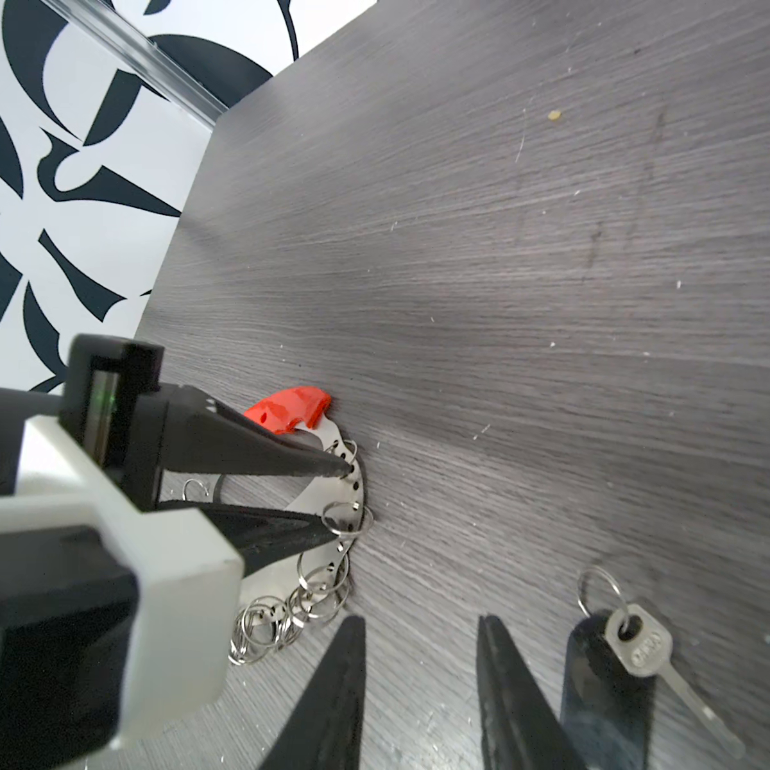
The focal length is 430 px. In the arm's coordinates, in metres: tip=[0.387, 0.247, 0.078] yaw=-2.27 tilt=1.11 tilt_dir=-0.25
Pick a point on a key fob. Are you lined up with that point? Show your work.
Key fob: pixel (609, 699)
Where the gripper would land, going straight down: (543, 631)
Error right in the image ≈ 0.018 m
Error up in the image ≈ -0.015 m
Image right, in the arm's axes = (cos(yaw), sin(yaw)) = (cos(-2.27), sin(-2.27)) = (-0.644, -0.765)
Image up, in the arm's axes = (-sin(yaw), cos(yaw)) = (0.765, -0.644)
Move = error right * image right + error up * image up = 0.018 * (-0.644, -0.765) + (-0.015) * (0.765, -0.644) = (-0.023, -0.004) m
New position = tip + move = (0.387, 0.247) + (-0.023, -0.004) = (0.364, 0.243) m
Length of the move = sqrt((-0.023)^2 + (-0.004)^2) = 0.023 m
Lined up (within 0.02 m)? 0.023 >= 0.02, so no
